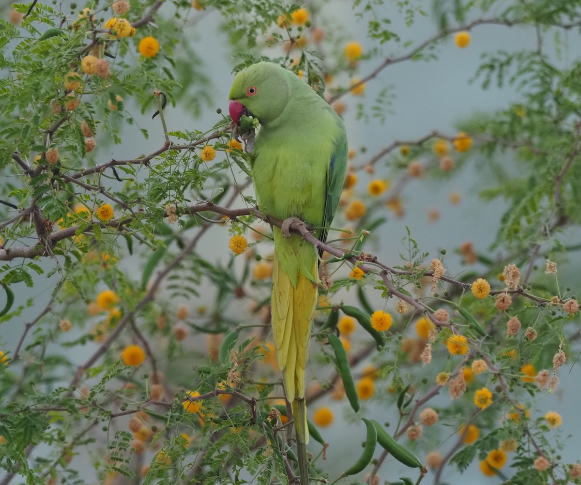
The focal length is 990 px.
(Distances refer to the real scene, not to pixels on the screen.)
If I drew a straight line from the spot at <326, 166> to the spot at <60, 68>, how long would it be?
28 centimeters
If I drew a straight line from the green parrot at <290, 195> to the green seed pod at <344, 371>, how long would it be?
16 centimeters
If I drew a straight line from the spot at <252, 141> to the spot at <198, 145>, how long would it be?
15 centimeters
